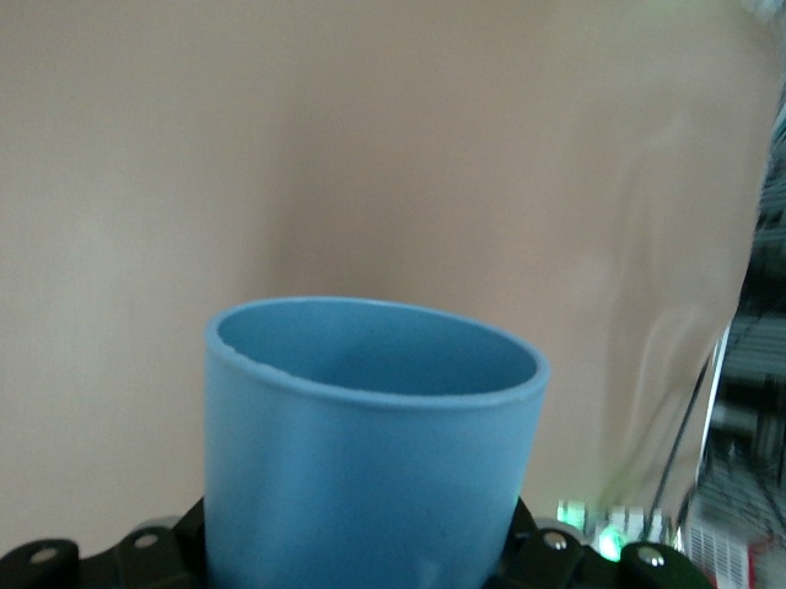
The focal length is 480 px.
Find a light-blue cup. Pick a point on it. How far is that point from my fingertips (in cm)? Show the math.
Where the fingertips would meet: at (366, 479), depth ~ 16.4 cm
Light-blue cup: at (370, 423), depth ~ 7.3 cm
Forward = object depth - fingertip depth = 7.3 - 16.4 = -9.1 cm
Right of the fingertips ~ 0.6 cm
Down from the fingertips ~ -4.3 cm
Total distance = sqrt(forward**2 + right**2 + down**2) = sqrt((-9.1)**2 + 0.6**2 + (-4.3)**2) = 10.1 cm
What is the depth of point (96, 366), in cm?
40.8
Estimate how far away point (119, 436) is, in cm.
41.6
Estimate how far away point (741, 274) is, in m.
0.729
